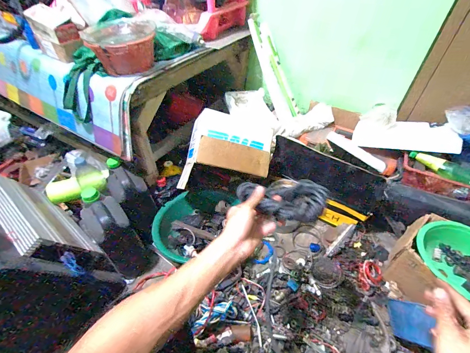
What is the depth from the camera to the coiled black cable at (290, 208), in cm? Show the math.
Opposite edges: (236, 194), (329, 196)
Physical size parallel to the image plane ≈ 17.3 cm
Size in the image = √((329 − 236)² + (196 − 194)²) = 93 px
Focal length ≈ 240 px
Distance = focal length × physical size / size in the image = 240 × 17.3 / 93 = 44.6 cm
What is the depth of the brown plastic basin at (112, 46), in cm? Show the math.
Opposite edges: (79, 33), (155, 33)
Physical size parallel to the image plane ≈ 22.6 cm
Size in the image = 155 − 79 = 76 px
Distance = focal length × physical size / size in the image = 240 × 22.6 / 76 = 71.4 cm
